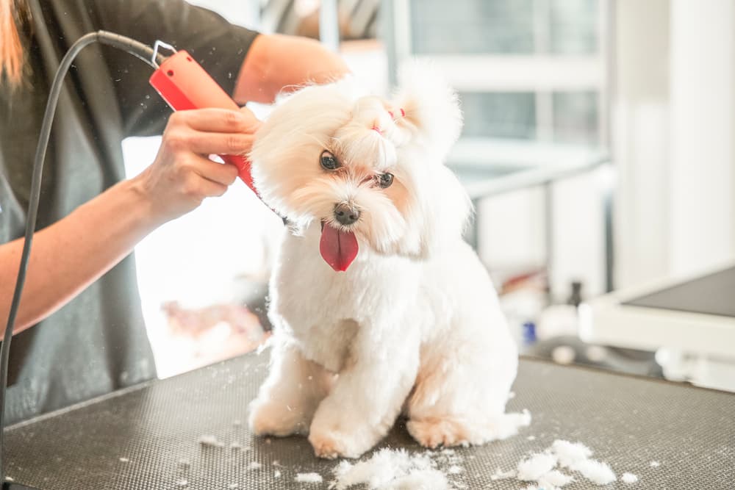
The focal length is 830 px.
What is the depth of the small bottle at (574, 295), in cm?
258.6
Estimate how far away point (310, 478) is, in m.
0.703
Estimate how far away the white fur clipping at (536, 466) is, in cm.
71.1
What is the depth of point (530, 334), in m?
2.500
